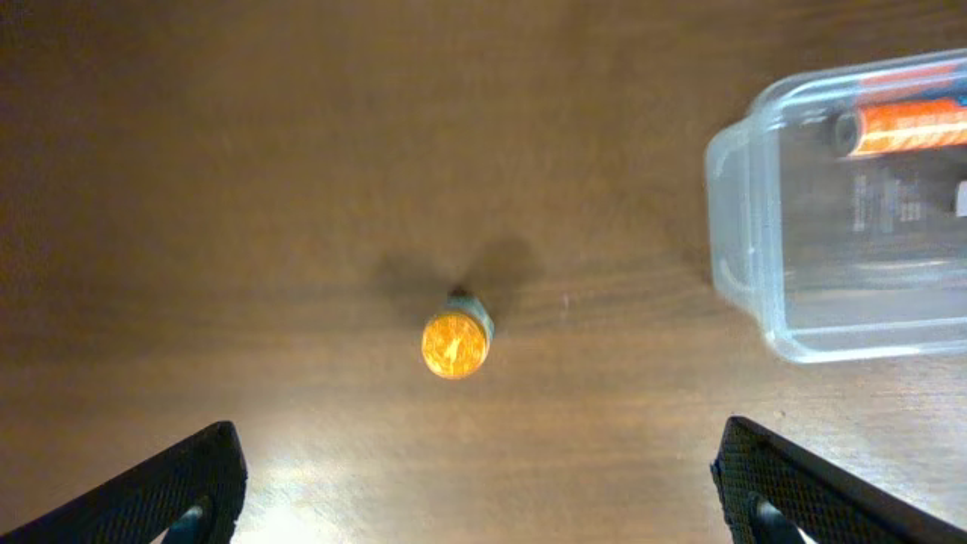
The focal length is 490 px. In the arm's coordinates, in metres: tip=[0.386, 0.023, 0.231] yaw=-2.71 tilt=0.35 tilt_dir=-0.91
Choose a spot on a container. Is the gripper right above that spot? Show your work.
Container: at (837, 227)
Where the gripper would land: (512, 282)
Error right in the picture ≈ 0.207 m
Error up in the picture ≈ 0.041 m
Picture right, in the arm's axes = (cos(yaw), sin(yaw)) = (cos(-2.71), sin(-2.71)) = (-0.908, -0.418)
Picture up, in the arm's axes = (-sin(yaw), cos(yaw)) = (0.418, -0.908)
Move = error right * picture right + error up * picture up = 0.207 * (-0.908, -0.418) + 0.041 * (0.418, -0.908) = (-0.171, -0.124) m
Target = tip + move = (0.386, 0.023) + (-0.171, -0.124) = (0.215, -0.101) m
Distance to move = sqrt((-0.171)^2 + (-0.124)^2) = 0.211 m
Lined up (within 0.02 m)? 0.211 >= 0.02, so no
